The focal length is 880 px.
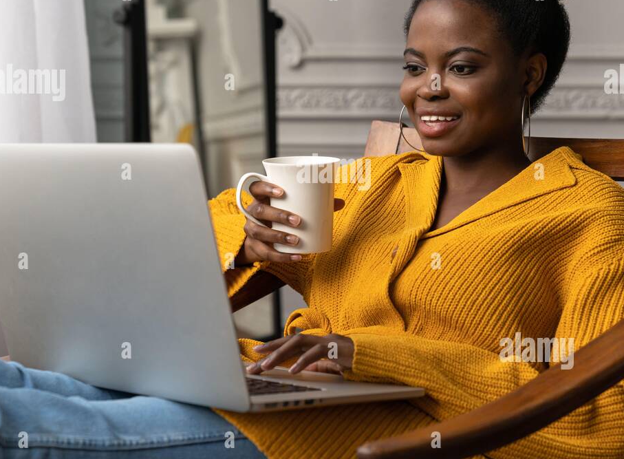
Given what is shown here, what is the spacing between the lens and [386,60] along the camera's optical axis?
2.54m

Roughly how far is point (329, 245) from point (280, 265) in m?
0.23

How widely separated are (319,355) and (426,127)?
0.42m

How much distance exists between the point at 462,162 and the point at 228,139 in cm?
142

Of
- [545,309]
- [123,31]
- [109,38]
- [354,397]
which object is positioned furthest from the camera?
[109,38]

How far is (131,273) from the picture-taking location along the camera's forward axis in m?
0.88

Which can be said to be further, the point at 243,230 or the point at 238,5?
the point at 238,5

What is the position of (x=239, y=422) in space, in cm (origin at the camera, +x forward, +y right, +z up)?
(92, -8, -20)

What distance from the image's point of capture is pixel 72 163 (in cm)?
88

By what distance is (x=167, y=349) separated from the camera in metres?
0.90

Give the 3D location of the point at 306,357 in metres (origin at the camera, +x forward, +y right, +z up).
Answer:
(0.96, -0.01, -0.14)

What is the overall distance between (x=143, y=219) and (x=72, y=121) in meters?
1.27

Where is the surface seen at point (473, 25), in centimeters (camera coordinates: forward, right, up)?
(119, 22, 28)

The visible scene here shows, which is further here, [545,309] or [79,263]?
[545,309]

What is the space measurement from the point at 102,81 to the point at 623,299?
1925 millimetres

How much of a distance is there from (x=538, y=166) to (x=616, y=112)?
1414 mm

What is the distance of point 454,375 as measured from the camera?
101 cm

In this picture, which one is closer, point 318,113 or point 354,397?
point 354,397

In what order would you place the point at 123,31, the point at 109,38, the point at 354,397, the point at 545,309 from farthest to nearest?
the point at 109,38 > the point at 123,31 > the point at 545,309 > the point at 354,397

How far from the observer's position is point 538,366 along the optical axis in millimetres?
1096

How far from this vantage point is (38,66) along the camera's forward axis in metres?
1.94

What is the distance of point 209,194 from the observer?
2.64m

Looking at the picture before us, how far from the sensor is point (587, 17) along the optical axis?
8.12ft
